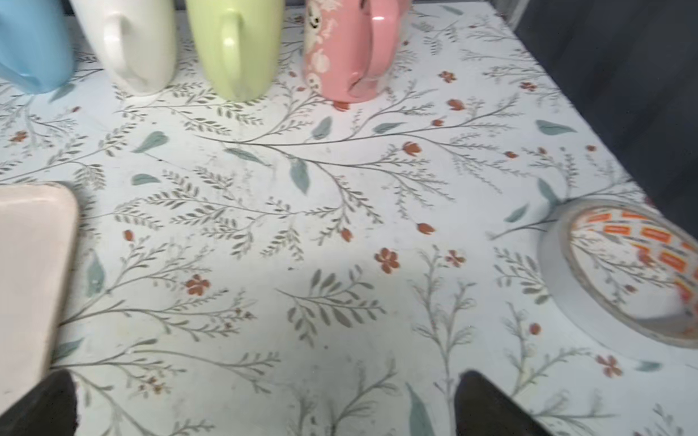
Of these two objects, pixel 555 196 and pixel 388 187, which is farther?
pixel 555 196

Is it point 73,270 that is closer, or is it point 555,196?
point 73,270

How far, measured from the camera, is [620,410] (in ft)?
0.818

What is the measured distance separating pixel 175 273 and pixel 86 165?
0.412 ft

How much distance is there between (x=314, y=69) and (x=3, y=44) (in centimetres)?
25.6

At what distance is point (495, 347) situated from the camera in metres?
0.254

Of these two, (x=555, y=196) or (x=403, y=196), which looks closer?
(x=403, y=196)

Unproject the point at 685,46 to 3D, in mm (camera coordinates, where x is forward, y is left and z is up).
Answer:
(353, -259, 130)

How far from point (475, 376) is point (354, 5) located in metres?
0.252

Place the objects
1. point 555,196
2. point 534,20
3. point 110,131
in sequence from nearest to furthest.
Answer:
point 110,131 < point 555,196 < point 534,20

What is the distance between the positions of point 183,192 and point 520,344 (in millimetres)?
240

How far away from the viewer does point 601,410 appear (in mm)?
247

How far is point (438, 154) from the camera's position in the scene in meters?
0.339

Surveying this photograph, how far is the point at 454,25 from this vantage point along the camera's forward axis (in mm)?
461

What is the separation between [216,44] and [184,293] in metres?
0.177

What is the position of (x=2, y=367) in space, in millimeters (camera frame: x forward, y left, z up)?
(185, 192, -79)

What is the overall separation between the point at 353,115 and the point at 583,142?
19.7 cm

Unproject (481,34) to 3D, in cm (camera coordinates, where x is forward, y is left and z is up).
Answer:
(45.7, -14.5, 19.7)

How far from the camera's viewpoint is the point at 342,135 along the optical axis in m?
0.333

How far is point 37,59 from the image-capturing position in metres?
0.270

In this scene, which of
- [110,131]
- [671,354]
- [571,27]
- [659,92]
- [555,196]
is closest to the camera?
[671,354]

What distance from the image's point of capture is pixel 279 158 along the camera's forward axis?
0.307 m

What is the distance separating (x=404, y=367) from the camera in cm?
23.7
